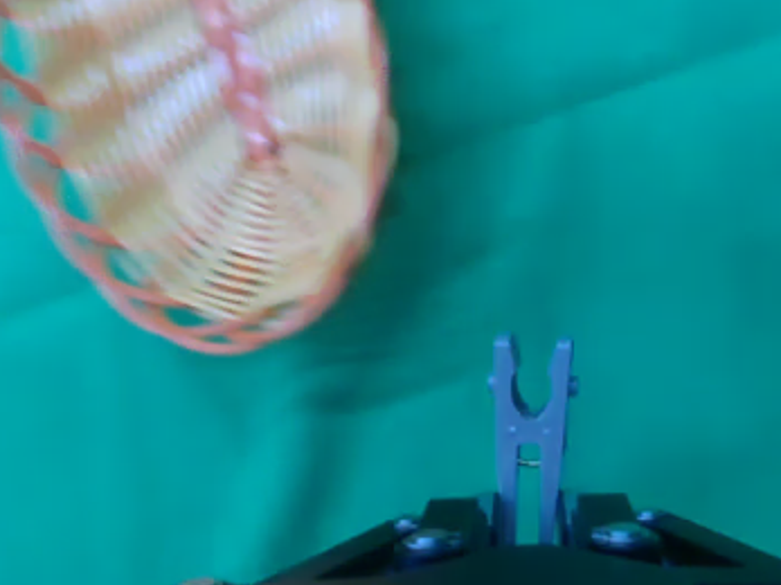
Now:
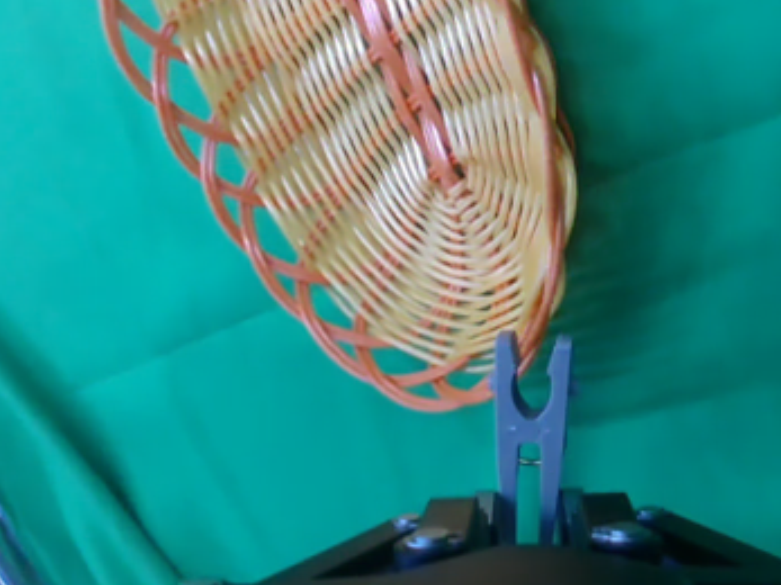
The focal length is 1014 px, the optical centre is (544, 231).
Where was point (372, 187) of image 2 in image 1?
[184, 163]
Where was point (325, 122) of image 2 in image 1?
[147, 99]
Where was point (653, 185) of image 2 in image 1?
[452, 168]
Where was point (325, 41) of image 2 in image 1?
[162, 25]
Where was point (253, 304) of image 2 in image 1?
[11, 302]
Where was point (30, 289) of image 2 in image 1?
out of view
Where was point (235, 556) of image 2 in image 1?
out of view
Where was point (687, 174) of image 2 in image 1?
[483, 158]
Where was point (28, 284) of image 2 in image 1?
out of view
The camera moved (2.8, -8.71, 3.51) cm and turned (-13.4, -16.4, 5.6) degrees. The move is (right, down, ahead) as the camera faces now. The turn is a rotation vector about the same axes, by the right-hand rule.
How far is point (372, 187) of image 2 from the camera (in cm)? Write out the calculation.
In image 1: (184, 163)
Lens distortion: small
Without the rotation = (184, 163) rotated by (13.4, 16.4, -5.6) degrees = (465, -52)
Shift in y = -52 − 187 = -239 px
Pixels from centre = -52 − 231 = -283 px
Depth = (focal length × move down − pixels from centre × move ahead) / shift = (1014 × (-8.71) − (-283) × 3.51) / (-239) = (-8831.94 − (-993.33)) / (-239) = -7838.61 / (-239) = 32.8 cm
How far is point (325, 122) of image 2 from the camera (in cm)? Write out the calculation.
In image 1: (147, 99)
Lens distortion: small
Without the rotation = (147, 99) rotated by (13.4, 16.4, -5.6) degrees = (422, -111)
Shift in y = -111 − 122 = -233 px
Pixels from centre = -111 − 231 = -342 px
Depth = (focal length × move down − pixels from centre × move ahead) / shift = (1014 × (-8.71) − (-342) × 3.51) / (-233) = (-8831.94 − (-1200.42)) / (-233) = -7631.52 / (-233) = 32.8 cm
